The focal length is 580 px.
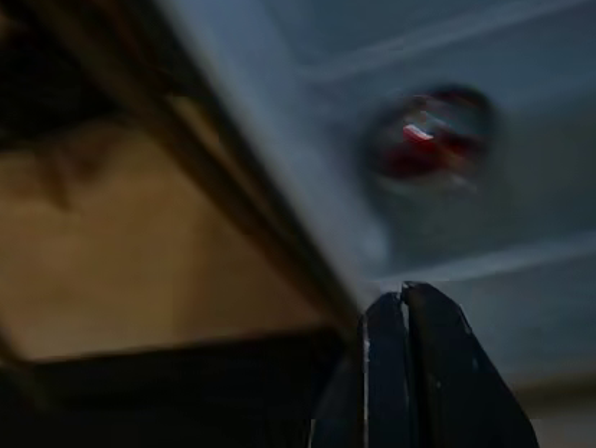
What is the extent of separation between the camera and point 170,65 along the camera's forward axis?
17.38 inches

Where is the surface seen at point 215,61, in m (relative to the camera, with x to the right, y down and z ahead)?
(-0.063, -0.127, 0.452)

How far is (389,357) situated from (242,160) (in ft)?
1.431

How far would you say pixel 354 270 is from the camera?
0.608 meters

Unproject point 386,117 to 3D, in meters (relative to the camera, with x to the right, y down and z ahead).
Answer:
(0.104, -0.125, 0.661)

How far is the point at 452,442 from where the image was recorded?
0.068 meters

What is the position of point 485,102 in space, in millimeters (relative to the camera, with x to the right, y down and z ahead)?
(221, -143, 655)

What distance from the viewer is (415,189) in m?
0.627

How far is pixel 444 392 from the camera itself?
0.242 ft

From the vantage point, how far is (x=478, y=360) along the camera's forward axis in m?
0.081

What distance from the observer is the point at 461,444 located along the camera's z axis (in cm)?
6.8

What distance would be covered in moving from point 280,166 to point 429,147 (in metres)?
0.211

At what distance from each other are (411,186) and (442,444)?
1.863 feet

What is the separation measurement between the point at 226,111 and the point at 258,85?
0.162 ft

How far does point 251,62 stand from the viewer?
0.506m

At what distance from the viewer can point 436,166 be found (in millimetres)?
636

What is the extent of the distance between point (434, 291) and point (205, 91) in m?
0.395
